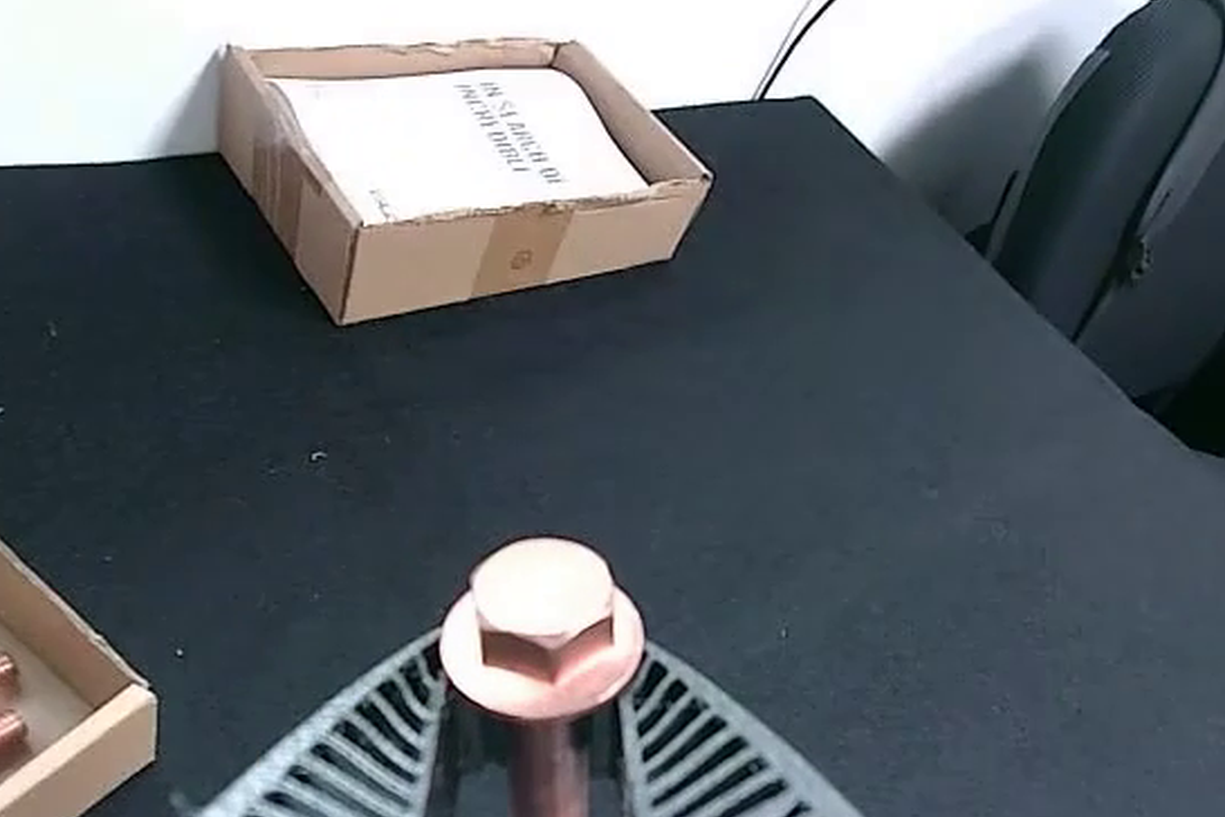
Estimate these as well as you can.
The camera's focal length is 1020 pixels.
- What is the longest dimension of the cardboard box located at (x=373, y=270)?
- Somewhere around 21.2 centimeters.
